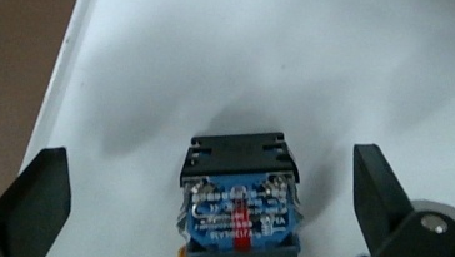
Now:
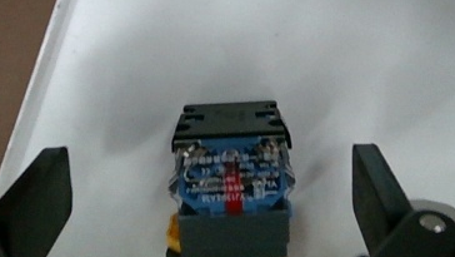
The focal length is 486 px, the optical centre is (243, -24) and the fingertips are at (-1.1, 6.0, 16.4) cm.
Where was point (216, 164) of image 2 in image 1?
[224, 201]
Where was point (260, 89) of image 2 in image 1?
[267, 120]
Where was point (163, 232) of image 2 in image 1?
out of view
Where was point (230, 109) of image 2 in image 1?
[238, 142]
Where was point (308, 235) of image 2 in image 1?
out of view
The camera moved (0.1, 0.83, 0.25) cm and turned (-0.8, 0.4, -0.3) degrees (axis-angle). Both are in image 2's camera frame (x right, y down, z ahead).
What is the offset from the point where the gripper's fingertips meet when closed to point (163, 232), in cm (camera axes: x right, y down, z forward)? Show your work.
Same point in image 1: out of view, so can't triangulate
Depth by eye ≈ 18.1 cm
Right of the camera = (x − centre x) × depth / focal length = (163 − 243) × 18.1 / 486 = -3.0 cm
Down from the camera = (y − centre y) × depth / focal length = (232 − (-24)) × 18.1 / 486 = 9.5 cm
From the fingertips = (right, down, depth) − fingertips = (-3.0, 9.5, 18.1) − (-1.1, 6.0, 16.4) = (-1.9, 3.5, 1.7) cm
Would the fingertips close on that exact spot? no
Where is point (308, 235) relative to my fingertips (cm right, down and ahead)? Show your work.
Same point in image 1: out of view, so can't triangulate
Depth by eye ≈ 18.4 cm
Right of the camera = (x − centre x) × depth / focal length = (308 − 243) × 18.4 / 486 = 2.5 cm
Down from the camera = (y − centre y) × depth / focal length = (235 − (-24)) × 18.4 / 486 = 9.8 cm
From the fingertips = (right, down, depth) − fingertips = (2.5, 9.8, 18.4) − (-1.1, 6.0, 16.4) = (3.6, 3.8, 2.0) cm
Would the fingertips close on that exact spot? no
